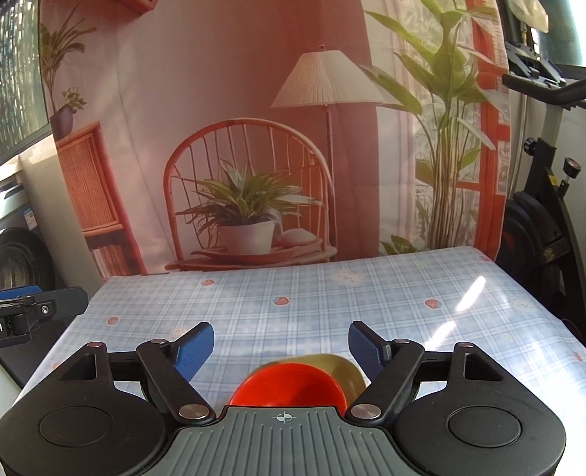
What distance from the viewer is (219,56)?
0.532 metres

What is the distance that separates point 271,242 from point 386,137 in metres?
0.380

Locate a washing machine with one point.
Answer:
[9, 258]

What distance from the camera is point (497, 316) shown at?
396mm

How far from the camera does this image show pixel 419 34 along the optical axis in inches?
19.58

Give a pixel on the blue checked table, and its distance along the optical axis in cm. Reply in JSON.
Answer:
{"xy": [333, 297], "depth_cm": 51.7}

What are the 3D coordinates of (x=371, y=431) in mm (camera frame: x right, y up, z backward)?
(16, -39, -48)

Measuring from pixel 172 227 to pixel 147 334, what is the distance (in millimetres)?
329

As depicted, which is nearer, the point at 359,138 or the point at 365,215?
the point at 359,138

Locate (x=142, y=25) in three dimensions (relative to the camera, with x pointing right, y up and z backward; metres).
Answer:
(-0.344, 0.509, -0.482)

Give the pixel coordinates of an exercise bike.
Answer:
[547,218]

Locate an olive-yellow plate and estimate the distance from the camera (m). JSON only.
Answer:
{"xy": [343, 369], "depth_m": 0.324}

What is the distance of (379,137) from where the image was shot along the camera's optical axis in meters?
0.616

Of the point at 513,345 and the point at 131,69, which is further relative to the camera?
the point at 131,69

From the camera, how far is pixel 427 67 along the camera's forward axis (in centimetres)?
53.3

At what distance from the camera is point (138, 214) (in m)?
0.702

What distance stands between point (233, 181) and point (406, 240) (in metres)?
0.466

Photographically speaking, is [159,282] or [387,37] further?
[159,282]

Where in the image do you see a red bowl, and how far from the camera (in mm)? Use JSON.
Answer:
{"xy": [290, 386], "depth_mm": 294}

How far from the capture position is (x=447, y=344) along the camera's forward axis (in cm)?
37.1

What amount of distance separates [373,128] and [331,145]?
0.345 feet

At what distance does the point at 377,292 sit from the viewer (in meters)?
0.513
